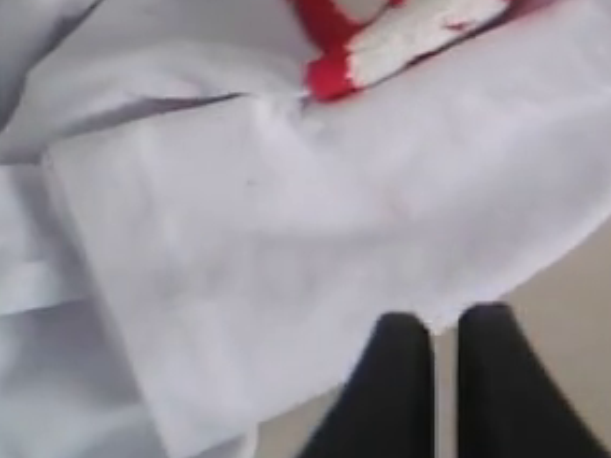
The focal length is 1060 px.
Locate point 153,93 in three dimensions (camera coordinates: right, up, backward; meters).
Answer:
(-0.038, 0.034, -0.269)

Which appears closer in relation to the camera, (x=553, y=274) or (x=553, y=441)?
(x=553, y=441)

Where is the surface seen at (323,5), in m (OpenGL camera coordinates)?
(0.004, 0.058, -0.272)

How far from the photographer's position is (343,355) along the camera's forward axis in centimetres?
27.1

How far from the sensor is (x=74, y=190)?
262 mm

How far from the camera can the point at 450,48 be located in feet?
0.841

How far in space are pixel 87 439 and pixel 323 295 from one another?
4.03 inches

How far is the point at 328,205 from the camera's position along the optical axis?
0.870ft

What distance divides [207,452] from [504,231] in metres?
0.108

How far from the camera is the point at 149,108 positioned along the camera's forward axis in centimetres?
27.0

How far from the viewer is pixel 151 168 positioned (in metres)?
0.261

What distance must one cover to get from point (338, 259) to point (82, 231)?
0.061 m

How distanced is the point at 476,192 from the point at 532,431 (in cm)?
18.2

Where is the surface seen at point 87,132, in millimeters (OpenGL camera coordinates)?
(-54, 25, -273)

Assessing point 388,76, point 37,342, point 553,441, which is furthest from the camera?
point 37,342

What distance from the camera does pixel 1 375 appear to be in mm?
328

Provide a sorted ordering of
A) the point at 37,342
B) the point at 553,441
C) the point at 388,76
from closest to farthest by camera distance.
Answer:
the point at 553,441
the point at 388,76
the point at 37,342

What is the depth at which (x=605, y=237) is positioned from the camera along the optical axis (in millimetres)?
289

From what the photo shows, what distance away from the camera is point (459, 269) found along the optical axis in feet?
0.888

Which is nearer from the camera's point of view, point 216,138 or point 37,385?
point 216,138

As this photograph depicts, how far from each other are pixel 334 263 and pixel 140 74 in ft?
0.221

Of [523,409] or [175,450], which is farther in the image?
[175,450]
